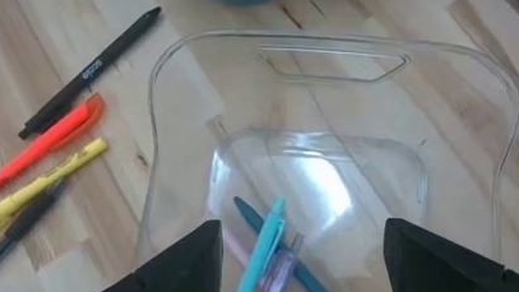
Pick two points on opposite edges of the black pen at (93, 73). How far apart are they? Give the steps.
Actual size ~ 14.2 cm
Opposite edges: (22, 138), (160, 13)
Apparent size = sqrt((160 - 22)**2 + (138 - 13)**2) = 186 px
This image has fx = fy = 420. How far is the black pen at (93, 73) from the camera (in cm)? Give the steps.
Distance = focal length * actual size / apparent size = 420 * 14.2 / 186 = 32.1 cm
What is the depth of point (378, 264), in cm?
26.8
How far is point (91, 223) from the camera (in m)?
0.291
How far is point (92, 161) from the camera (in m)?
0.303
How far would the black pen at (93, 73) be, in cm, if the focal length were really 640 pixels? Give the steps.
Distance = focal length * actual size / apparent size = 640 * 14.2 / 186 = 48.9 cm
